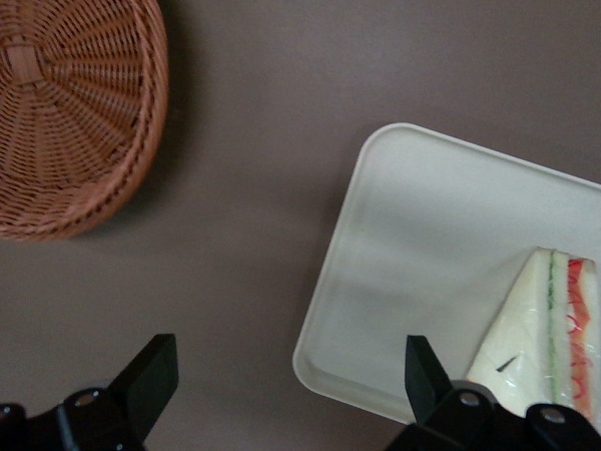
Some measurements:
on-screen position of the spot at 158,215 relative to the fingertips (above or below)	above
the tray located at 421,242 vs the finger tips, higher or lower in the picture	higher
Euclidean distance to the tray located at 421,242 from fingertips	204 millimeters
